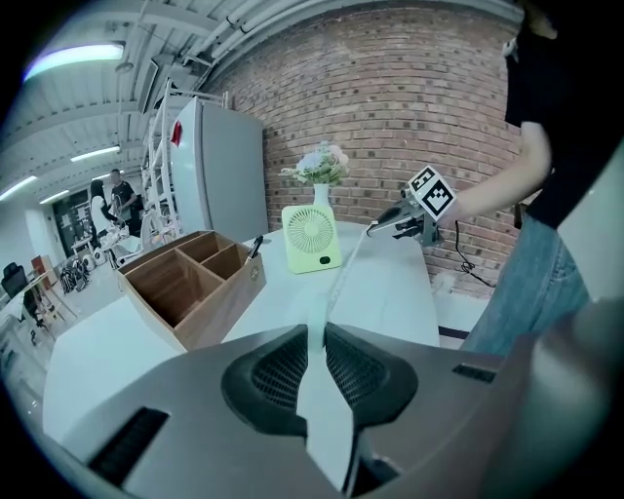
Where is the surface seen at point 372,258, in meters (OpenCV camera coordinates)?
(0.168, 0.019, 0.410)

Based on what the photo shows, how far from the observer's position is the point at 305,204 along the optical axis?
3.445ft

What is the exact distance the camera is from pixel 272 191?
1139mm

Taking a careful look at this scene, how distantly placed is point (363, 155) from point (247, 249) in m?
0.845

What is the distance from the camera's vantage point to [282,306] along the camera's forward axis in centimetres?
24.4

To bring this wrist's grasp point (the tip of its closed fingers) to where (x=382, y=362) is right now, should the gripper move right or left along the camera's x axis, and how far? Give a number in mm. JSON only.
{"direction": "right", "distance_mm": 23}

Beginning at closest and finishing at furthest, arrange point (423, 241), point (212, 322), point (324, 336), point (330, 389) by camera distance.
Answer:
1. point (324, 336)
2. point (330, 389)
3. point (212, 322)
4. point (423, 241)

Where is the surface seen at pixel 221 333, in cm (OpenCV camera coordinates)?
(-12.8, 11.3, 17.0)

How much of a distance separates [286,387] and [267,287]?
0.235 m

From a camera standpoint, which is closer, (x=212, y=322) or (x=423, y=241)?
(x=212, y=322)

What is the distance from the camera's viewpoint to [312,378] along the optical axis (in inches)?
5.38

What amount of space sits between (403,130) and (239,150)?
0.994 meters

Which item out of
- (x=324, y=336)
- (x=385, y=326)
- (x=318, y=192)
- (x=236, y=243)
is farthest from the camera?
(x=318, y=192)

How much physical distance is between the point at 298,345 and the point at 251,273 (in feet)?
0.601

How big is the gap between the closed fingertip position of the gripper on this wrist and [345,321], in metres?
0.124

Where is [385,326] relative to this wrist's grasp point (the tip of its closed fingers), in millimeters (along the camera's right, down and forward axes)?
(100, 61, 89)

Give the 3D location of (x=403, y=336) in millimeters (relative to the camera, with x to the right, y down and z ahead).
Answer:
(129, 124, 179)

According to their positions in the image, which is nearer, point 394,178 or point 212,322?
point 212,322

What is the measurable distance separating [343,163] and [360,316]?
20.48 inches

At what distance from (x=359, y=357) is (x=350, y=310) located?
175 millimetres

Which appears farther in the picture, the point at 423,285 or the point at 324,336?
the point at 423,285

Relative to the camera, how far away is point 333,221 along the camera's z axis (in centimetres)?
37.1

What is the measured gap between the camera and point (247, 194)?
957 mm

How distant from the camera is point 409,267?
14.01 inches

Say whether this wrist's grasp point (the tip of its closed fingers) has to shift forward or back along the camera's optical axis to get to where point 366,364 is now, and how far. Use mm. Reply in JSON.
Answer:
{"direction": "back", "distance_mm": 47}

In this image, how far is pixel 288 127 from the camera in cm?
86.5

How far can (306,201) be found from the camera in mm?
1038
